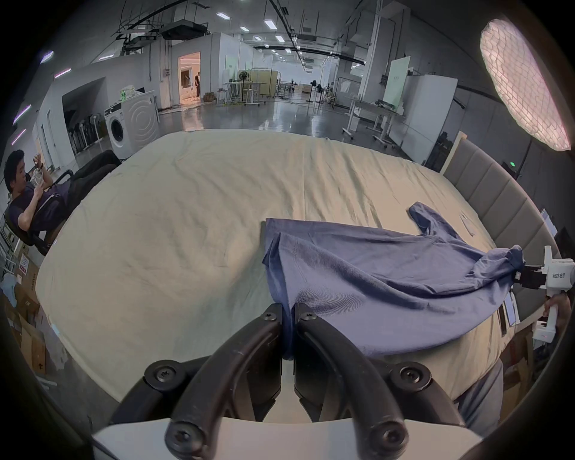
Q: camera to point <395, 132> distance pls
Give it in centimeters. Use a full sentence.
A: The image puts point <395, 132> at a depth of 292.4 cm.
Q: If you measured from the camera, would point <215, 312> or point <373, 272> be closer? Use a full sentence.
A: Of point <215, 312> and point <373, 272>, nearest the camera position is point <215, 312>.
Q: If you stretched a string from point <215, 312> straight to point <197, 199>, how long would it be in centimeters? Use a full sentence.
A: Point <197, 199> lies at a distance from point <215, 312> of about 29.3 cm.
